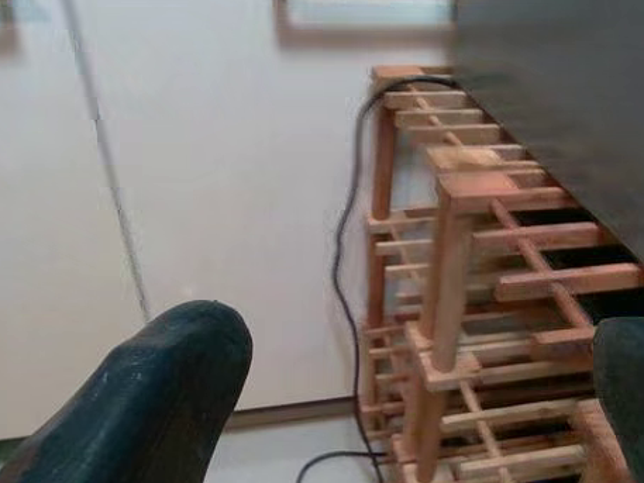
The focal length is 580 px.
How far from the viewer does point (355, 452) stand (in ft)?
3.066

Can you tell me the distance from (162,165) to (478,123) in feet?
1.143

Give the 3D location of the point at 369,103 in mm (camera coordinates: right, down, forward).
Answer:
(54, -151, 639)

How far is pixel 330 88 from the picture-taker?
63.8 centimetres

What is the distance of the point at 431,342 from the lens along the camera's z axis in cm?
51.8

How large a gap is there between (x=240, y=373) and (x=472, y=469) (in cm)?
39.9

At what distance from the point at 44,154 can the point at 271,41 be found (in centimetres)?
26.8

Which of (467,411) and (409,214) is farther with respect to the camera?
(409,214)

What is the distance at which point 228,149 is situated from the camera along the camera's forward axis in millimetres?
663

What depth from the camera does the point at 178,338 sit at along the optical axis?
8.2 cm

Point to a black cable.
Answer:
[355,362]

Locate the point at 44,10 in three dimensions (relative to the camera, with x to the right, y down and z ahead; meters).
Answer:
(-0.252, -0.210, 0.562)

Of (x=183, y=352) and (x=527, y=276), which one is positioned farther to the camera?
(x=527, y=276)

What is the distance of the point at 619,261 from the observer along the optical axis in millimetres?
343

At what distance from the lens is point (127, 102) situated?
0.618 meters

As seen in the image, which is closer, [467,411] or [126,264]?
[467,411]

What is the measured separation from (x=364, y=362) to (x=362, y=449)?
178 millimetres

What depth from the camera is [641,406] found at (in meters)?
0.082
